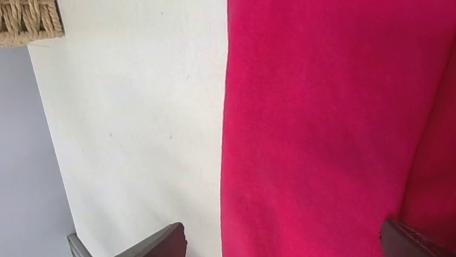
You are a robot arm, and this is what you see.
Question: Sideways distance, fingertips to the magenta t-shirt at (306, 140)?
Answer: right 1.0 centimeters

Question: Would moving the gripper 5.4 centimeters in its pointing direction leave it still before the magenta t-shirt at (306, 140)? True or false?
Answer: false

